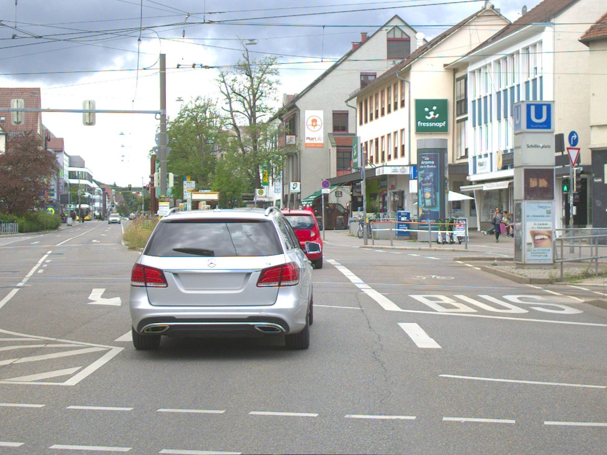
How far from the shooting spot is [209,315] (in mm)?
12124

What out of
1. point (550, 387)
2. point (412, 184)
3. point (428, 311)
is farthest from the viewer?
point (412, 184)

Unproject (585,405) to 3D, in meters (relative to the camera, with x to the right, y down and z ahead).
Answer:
(2.20, 1.37, 10.15)

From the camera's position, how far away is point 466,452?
8136 mm

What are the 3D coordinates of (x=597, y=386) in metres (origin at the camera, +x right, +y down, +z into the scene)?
(2.51, 1.35, 11.12)

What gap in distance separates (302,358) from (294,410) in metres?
3.15

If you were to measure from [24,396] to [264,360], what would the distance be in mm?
2993

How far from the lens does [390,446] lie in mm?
8319

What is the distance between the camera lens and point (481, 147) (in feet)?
244

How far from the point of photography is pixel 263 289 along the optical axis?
1222cm

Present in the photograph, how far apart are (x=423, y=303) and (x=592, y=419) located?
1116 centimetres

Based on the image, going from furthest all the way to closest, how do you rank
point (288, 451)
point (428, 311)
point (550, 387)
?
point (428, 311), point (550, 387), point (288, 451)

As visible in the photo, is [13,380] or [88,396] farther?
[13,380]

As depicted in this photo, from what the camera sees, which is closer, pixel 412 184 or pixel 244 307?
pixel 244 307

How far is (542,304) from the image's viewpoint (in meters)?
20.5

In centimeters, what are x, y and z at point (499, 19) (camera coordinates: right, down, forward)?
(1175, -1238, 7795)

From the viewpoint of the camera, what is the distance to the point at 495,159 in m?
71.7

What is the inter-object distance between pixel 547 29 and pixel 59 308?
46583 millimetres

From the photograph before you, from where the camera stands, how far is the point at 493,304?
20.4 m

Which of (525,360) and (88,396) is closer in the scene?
(88,396)

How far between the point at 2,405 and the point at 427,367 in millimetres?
4148

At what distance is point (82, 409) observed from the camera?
975cm

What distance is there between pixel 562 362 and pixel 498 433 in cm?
416
